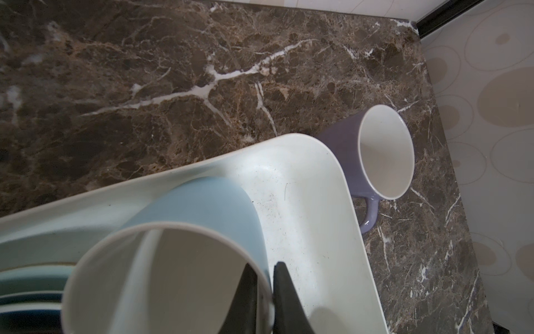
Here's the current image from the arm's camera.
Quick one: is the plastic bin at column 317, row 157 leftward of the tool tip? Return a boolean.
False
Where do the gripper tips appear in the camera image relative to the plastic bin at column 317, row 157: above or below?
In the camera image, the gripper tips are below the plastic bin at column 317, row 157.
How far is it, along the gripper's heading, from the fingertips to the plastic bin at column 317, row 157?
The plastic bin at column 317, row 157 is 9.4 centimetres ahead.
